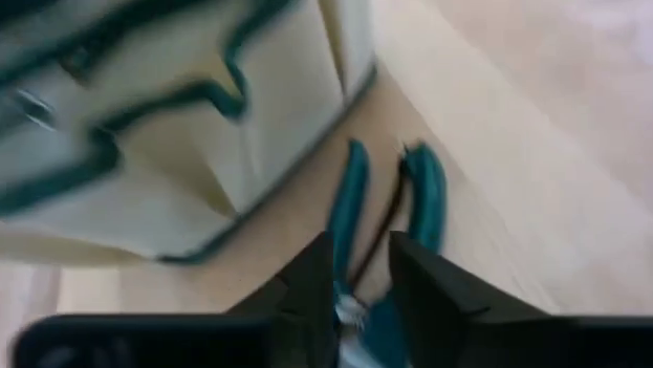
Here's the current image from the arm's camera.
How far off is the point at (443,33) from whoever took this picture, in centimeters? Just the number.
20.5
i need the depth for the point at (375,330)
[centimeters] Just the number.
12.7
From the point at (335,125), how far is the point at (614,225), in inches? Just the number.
5.2
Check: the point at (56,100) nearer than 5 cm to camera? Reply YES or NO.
NO
